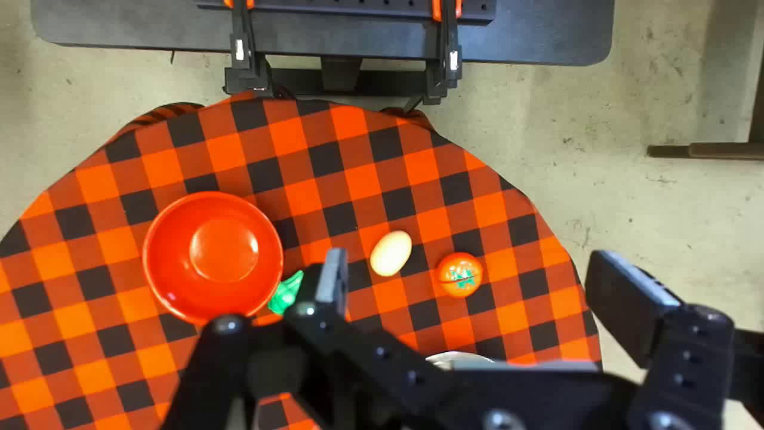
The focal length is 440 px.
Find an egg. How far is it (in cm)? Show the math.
Position in the image: (391, 254)
Edge pixels: (375, 273), (407, 233)
Size in pixels = √((407 − 375)² + (273 − 233)²) = 51 px
Actual size ≈ 6.7 cm
Distance = focal length × actual size ÷ size in pixels = 440 × 6.7 ÷ 51 = 57.8 cm
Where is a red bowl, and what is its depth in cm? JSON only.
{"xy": [213, 254], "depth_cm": 57.5}
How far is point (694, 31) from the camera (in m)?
1.381
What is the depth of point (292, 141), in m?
0.574
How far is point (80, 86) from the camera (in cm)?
120.6
